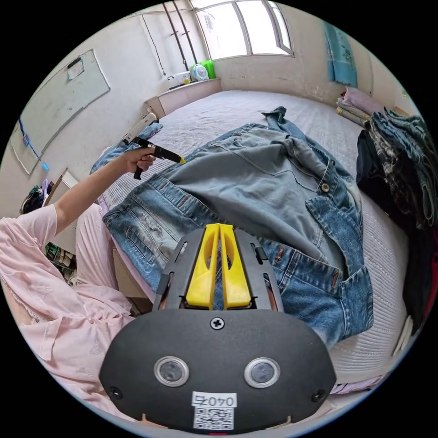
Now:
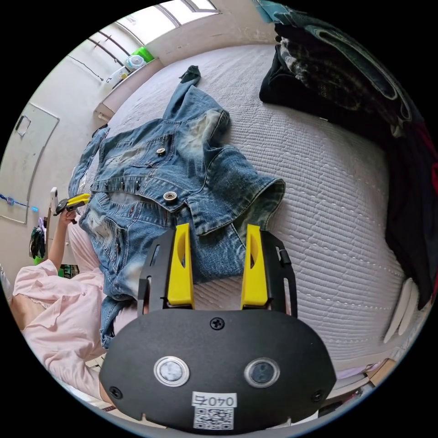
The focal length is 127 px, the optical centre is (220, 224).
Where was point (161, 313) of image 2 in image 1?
on the gripper
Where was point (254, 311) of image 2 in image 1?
on the gripper
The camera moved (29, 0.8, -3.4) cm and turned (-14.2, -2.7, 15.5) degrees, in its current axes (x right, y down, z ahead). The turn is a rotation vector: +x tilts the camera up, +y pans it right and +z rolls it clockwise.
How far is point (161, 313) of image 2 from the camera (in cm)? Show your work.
Same point in image 1: it moves with the camera, so can't triangulate
Depth ≈ 4.6 cm
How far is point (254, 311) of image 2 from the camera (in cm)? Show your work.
Same point in image 1: it moves with the camera, so can't triangulate
Depth ≈ 4.8 cm
